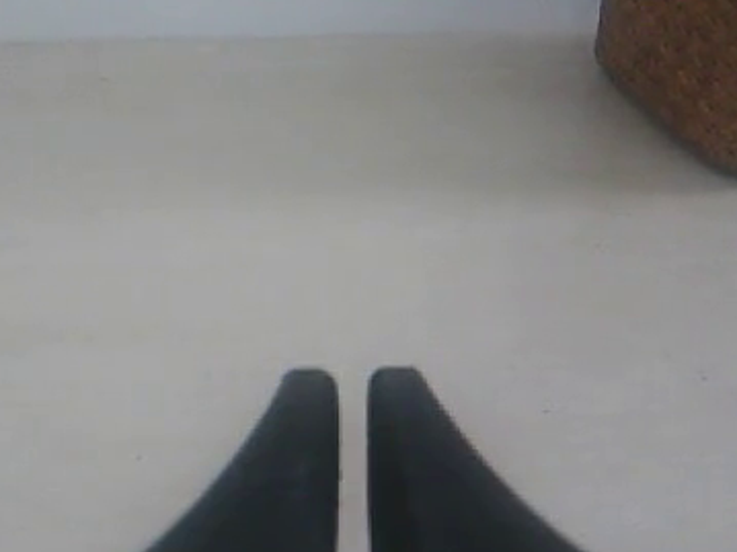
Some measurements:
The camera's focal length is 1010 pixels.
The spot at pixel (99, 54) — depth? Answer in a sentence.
The camera sees the spot at pixel (99, 54) at a depth of 25.8 in.

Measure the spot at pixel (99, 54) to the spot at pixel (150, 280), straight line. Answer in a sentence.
The spot at pixel (99, 54) and the spot at pixel (150, 280) are 10.2 in apart.

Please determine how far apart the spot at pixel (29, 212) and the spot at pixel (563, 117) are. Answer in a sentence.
distance from the spot at pixel (29, 212) to the spot at pixel (563, 117) is roughly 12.0 in

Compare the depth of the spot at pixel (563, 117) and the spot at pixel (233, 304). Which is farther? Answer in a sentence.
As for the spot at pixel (563, 117) and the spot at pixel (233, 304), the farther away is the spot at pixel (563, 117).

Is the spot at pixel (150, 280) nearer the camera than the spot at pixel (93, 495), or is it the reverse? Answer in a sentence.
The nearer to the camera, of the spot at pixel (150, 280) and the spot at pixel (93, 495), is the spot at pixel (93, 495).

